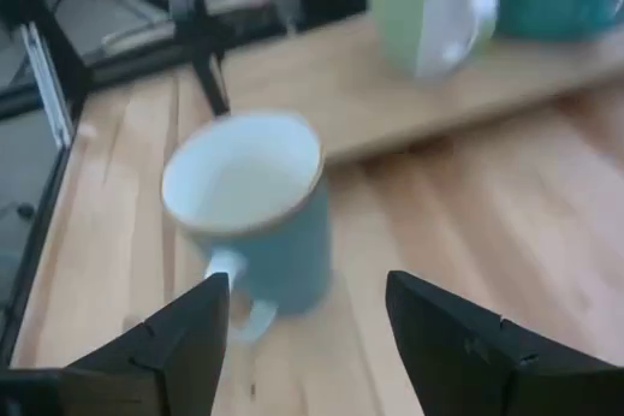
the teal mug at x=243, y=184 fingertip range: 105 millimeters.
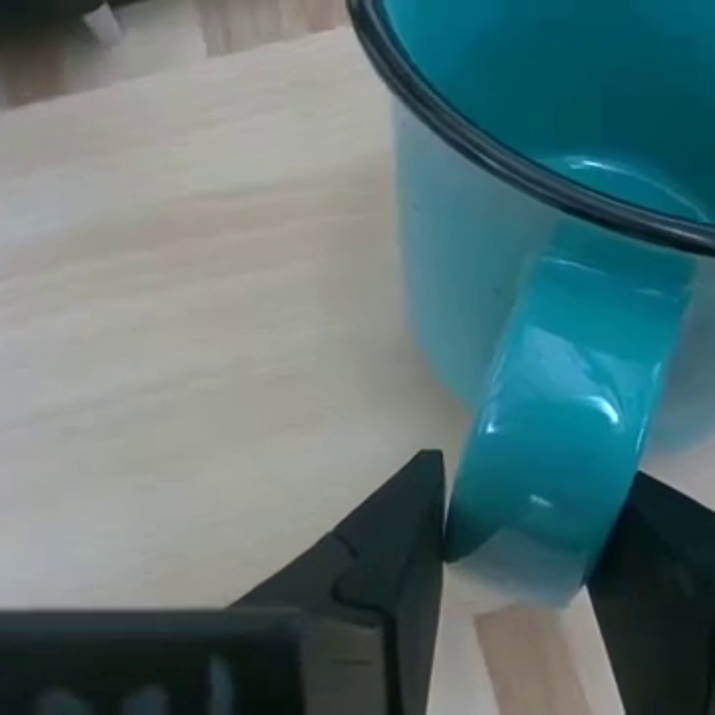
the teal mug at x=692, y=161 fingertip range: 107 millimeters.
